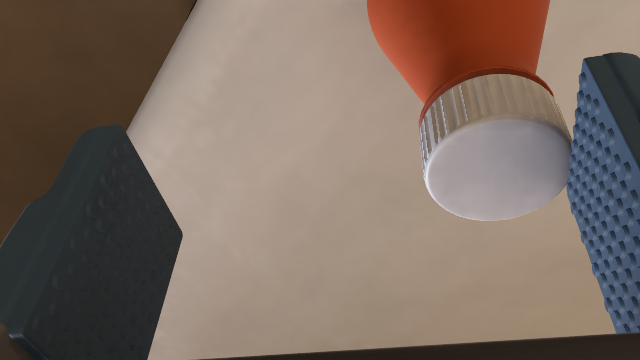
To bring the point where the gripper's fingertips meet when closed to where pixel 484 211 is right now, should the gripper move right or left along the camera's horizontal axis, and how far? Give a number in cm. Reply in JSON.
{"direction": "right", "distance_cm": 3.3}

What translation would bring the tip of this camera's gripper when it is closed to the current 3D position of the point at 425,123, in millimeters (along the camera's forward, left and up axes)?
(9, -19, 9)

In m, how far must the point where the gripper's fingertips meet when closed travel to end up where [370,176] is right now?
0.242

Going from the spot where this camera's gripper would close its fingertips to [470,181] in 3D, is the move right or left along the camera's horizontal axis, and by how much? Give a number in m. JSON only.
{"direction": "right", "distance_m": 0.028}

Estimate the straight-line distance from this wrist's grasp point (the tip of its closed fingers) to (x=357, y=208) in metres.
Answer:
0.263

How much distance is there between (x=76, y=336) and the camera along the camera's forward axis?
0.336 ft

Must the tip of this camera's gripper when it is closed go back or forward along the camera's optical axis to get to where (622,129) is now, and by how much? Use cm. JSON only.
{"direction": "back", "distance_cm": 3.7}

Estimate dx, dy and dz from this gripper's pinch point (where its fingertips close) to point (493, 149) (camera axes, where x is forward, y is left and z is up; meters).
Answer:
(-0.003, -0.032, 0.002)

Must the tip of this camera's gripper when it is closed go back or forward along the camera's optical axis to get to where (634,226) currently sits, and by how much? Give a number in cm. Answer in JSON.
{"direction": "back", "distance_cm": 4.1}

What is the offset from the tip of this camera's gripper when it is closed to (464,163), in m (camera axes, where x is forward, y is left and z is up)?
(0.001, -0.026, -0.001)

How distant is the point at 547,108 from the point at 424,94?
39 millimetres

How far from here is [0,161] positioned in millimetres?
1452

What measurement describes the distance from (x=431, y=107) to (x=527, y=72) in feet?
0.077

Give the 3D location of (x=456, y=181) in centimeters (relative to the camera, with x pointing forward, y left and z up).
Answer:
(13.6, -3.2, 0.0)

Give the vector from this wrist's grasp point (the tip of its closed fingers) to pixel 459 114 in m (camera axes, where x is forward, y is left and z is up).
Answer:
(-0.003, -0.024, 0.010)

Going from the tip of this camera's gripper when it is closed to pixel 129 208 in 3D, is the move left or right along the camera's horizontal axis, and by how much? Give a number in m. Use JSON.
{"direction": "left", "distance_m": 0.048}

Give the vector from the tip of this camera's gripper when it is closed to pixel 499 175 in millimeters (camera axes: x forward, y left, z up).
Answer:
(3, -35, -4)

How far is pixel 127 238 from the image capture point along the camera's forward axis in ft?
0.405

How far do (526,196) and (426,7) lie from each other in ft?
0.197

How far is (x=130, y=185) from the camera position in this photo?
128 mm
